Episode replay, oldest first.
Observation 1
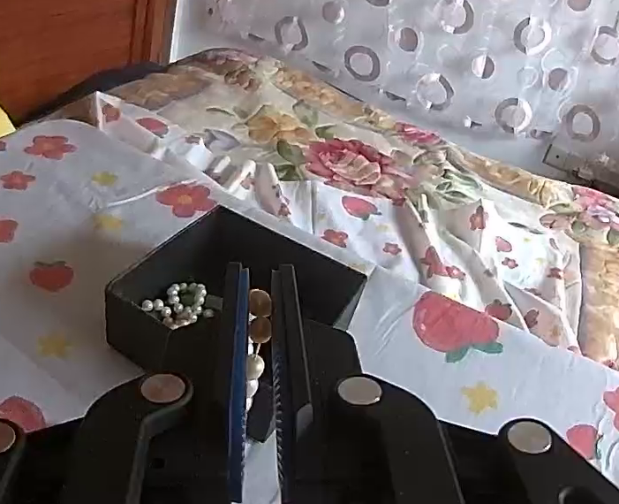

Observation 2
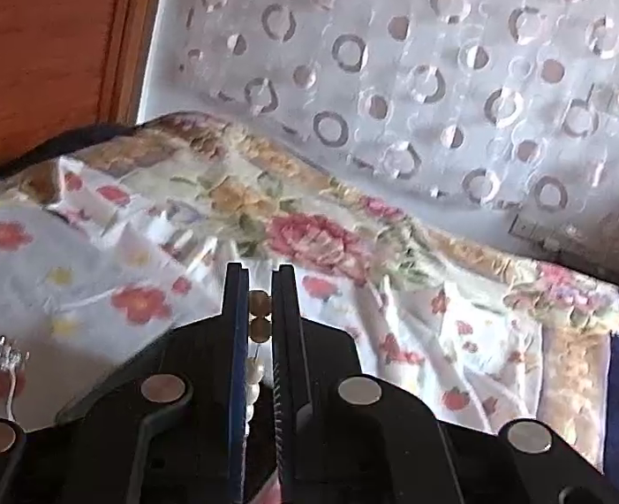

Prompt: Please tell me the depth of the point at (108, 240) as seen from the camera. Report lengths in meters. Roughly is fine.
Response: 0.89 m

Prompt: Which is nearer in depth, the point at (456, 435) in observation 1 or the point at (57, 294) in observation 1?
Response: the point at (456, 435) in observation 1

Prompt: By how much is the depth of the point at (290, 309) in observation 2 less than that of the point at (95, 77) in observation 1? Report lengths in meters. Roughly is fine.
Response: 1.13 m

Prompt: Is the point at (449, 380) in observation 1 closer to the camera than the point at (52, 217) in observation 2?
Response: yes

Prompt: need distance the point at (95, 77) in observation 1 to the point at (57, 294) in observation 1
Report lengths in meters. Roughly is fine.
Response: 1.04 m

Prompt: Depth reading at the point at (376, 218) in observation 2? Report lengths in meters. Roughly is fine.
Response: 1.41 m

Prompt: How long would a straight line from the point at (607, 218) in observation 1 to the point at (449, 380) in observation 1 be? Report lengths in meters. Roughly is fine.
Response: 1.02 m

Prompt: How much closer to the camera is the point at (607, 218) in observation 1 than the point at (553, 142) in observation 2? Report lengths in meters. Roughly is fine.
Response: 0.70 m

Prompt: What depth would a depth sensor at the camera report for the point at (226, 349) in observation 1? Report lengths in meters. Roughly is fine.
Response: 0.09 m

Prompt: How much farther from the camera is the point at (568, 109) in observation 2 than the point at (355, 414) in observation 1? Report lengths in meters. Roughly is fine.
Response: 1.74 m

